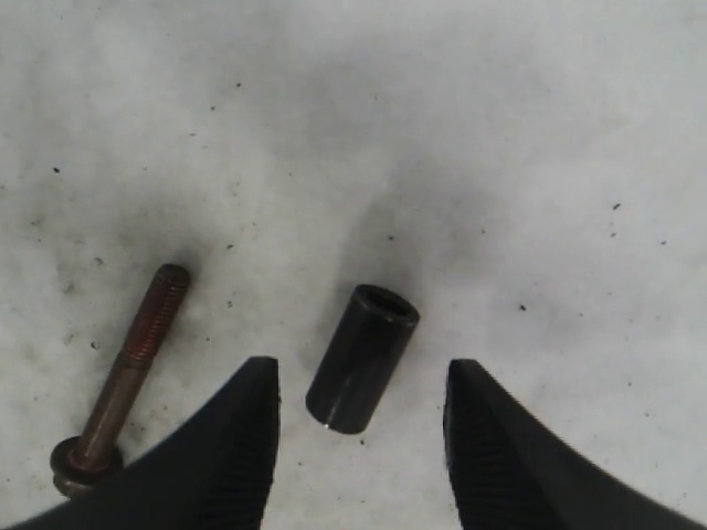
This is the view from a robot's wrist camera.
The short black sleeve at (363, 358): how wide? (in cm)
1.7 centimetres.

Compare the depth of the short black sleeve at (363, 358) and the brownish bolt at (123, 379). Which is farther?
The brownish bolt.

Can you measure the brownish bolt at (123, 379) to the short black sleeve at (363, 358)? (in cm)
7.2 centimetres.

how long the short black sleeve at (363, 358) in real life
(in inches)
1.5 inches.

